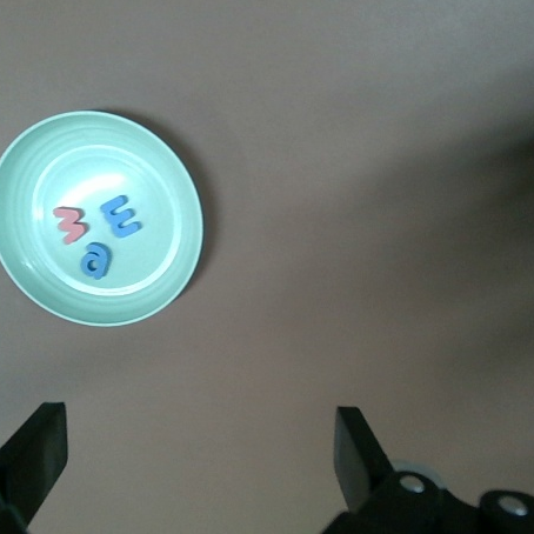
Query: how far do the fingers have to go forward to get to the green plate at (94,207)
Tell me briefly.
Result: 276 millimeters forward.
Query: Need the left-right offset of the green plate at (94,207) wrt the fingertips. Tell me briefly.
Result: That's 119 millimeters to the left.
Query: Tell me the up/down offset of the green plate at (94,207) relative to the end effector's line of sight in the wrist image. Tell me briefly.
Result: 85 millimeters up in the wrist view.
